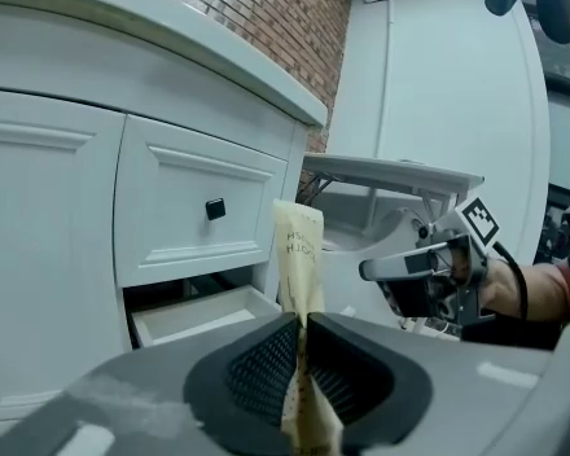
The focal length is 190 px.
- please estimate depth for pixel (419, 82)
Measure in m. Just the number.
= 0.885
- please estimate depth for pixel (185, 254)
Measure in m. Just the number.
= 0.285
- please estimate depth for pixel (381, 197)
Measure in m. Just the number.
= 1.074
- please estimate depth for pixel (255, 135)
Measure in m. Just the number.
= 0.320
